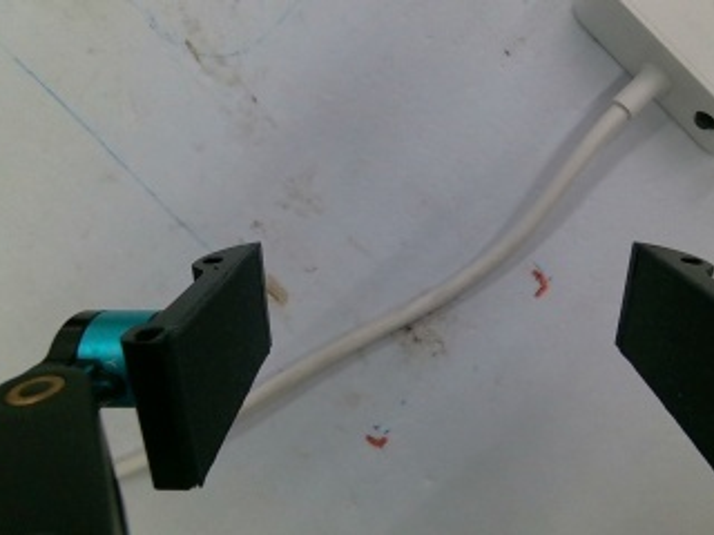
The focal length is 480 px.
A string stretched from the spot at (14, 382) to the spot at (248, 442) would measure 15.5 centimetres.
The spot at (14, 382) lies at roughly 7.2 centimetres from the camera.
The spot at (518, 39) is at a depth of 18.6 centimetres.
